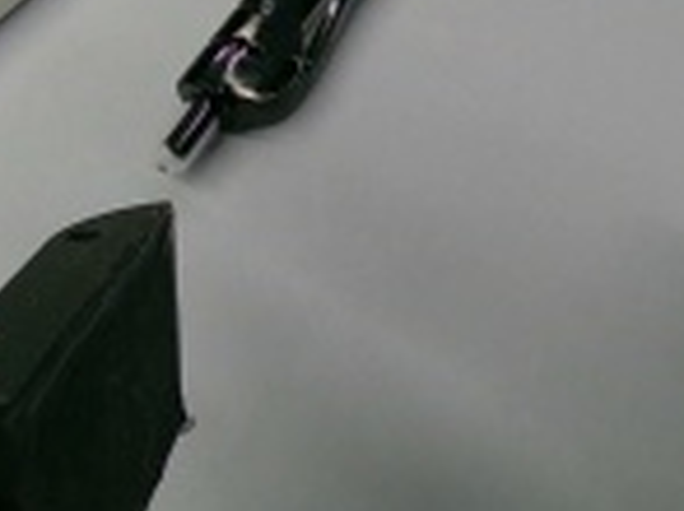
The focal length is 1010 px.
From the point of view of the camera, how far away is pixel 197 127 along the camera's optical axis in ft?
0.493

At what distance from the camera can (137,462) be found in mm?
90

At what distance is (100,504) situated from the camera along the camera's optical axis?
0.268ft

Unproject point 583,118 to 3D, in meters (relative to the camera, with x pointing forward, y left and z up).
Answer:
(0.150, -0.037, 0.021)

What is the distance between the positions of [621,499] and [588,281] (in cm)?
3.0

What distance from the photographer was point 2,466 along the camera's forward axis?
69 millimetres

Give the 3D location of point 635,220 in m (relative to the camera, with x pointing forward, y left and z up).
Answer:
(0.142, -0.042, 0.005)

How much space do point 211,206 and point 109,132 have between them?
2.2cm

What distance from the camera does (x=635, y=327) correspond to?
135 millimetres

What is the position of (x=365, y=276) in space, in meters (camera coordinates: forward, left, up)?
(0.143, -0.004, -0.003)

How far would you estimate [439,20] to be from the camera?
0.161 metres

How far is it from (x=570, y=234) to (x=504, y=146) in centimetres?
1.7

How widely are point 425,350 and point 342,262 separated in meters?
0.018

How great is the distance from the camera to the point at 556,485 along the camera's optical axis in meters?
0.127

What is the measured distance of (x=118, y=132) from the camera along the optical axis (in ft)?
0.519

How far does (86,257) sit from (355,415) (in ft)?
0.180

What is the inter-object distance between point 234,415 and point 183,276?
0.073ft

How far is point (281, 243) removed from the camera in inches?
5.77
